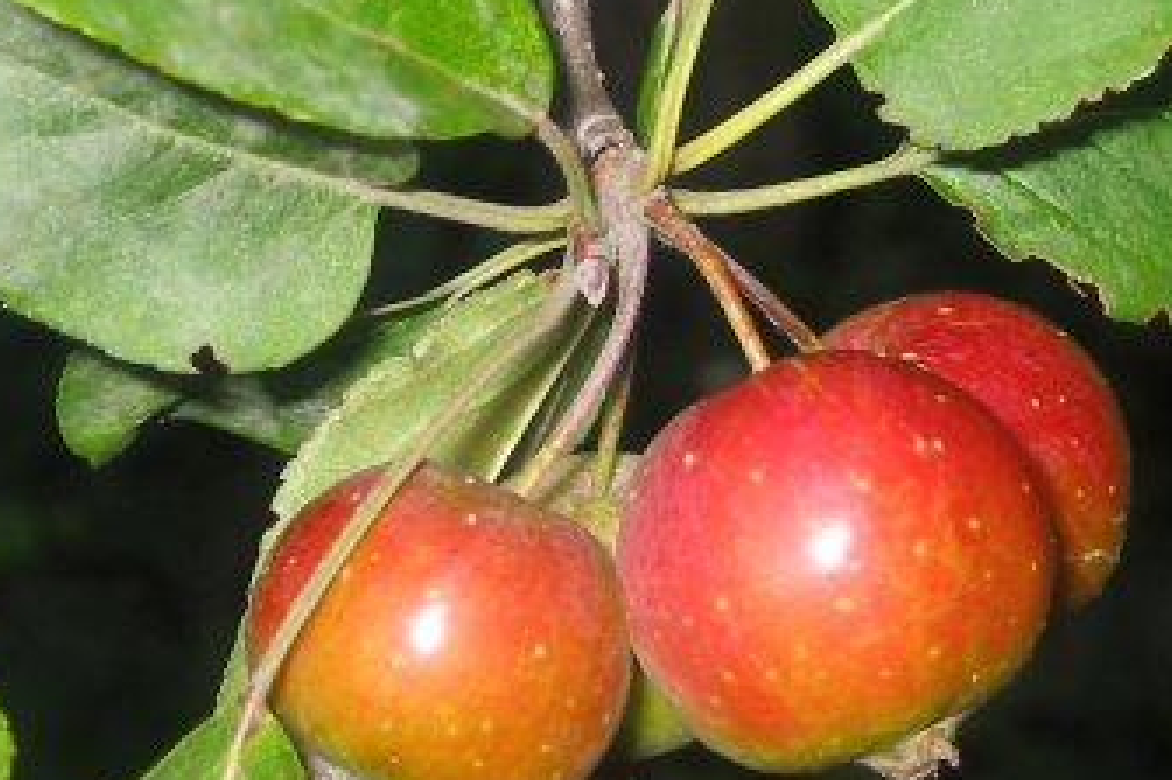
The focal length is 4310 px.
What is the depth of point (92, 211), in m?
0.32
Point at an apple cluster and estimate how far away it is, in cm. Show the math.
Location: (715, 575)
Opposite edges: (281, 715), (1121, 449)
Size in the image = √((1121 − 281)² + (715 − 449)²) = 881 px
Physical size ≈ 6.4 cm
Distance = focal length × physical size ÷ size in the image = 4310 × 6.4 ÷ 881 = 31.3 cm
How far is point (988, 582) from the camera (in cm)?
30.5
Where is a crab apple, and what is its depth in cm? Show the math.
Location: (834, 564)
Opposite edges: (631, 641), (1037, 487)
Size in the image = √((1037 − 631)² + (641 − 487)²) = 434 px
Physical size ≈ 3.1 cm
Distance = focal length × physical size ÷ size in the image = 4310 × 3.1 ÷ 434 = 30.8 cm
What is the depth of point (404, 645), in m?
0.31
